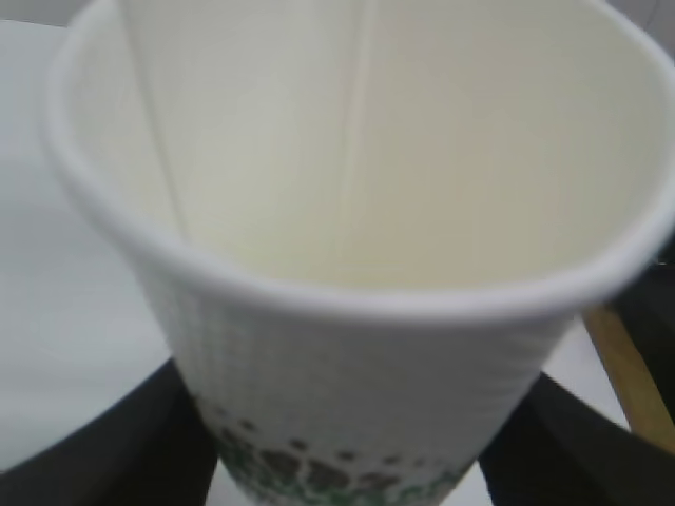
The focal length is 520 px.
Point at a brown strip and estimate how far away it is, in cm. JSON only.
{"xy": [622, 369], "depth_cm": 27.3}
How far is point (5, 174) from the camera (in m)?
0.331
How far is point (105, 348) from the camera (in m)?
0.241
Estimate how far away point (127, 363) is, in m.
0.237
